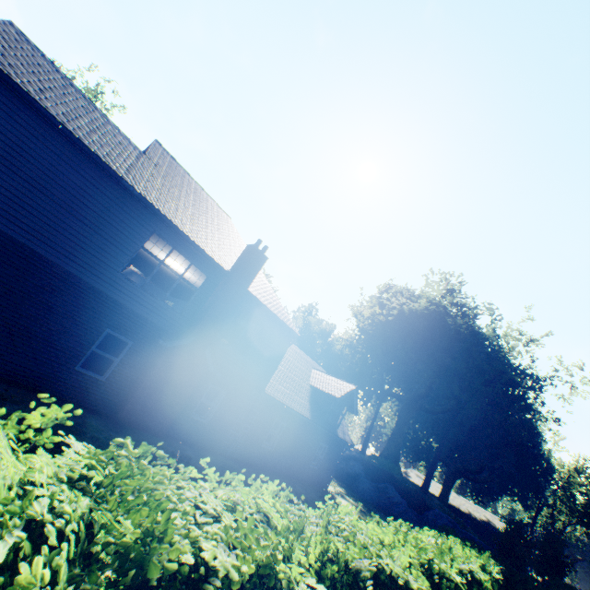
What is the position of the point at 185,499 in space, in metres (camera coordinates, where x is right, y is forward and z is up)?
(-1.00, 2.70, -1.87)

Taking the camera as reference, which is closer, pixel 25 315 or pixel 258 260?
pixel 25 315

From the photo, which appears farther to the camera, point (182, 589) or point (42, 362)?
point (42, 362)

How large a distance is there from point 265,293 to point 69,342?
8.51m

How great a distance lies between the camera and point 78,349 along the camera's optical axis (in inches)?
388

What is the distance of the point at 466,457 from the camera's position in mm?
55531

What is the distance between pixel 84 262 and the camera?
380 inches

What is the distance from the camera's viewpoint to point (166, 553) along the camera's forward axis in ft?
7.20

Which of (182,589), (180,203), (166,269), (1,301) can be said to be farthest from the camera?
(166,269)

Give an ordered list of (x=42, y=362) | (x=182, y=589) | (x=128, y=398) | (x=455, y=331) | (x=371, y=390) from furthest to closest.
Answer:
(x=371, y=390), (x=455, y=331), (x=128, y=398), (x=42, y=362), (x=182, y=589)

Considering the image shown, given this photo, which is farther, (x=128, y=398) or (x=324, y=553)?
(x=128, y=398)

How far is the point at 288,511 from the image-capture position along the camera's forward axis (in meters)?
4.71

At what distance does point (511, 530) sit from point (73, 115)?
117 feet

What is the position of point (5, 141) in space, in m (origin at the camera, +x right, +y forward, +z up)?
(-7.99, 8.12, 4.23)

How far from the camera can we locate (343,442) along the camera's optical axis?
21.4 metres

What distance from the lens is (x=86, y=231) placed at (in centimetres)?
960

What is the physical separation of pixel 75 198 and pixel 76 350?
16.2 ft

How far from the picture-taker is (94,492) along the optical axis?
262cm

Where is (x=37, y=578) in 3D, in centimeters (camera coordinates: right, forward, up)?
(-138, 158, -152)

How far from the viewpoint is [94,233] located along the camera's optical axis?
9758 millimetres

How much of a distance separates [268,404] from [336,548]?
39.4 ft

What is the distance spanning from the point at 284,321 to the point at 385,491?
2257 cm

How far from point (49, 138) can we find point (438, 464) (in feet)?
232
